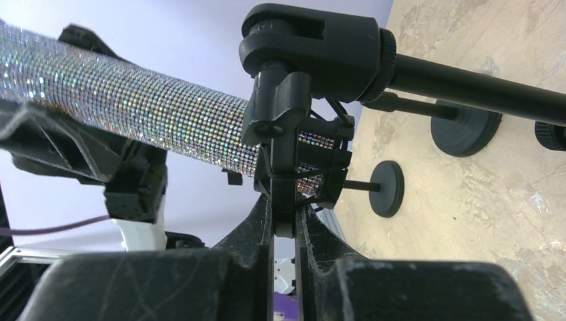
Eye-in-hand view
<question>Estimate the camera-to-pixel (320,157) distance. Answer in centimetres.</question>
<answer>16.9 cm.</answer>
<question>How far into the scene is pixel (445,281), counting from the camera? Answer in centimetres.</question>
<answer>3.2 cm.</answer>
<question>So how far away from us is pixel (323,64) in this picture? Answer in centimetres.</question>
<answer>12.4 cm.</answer>
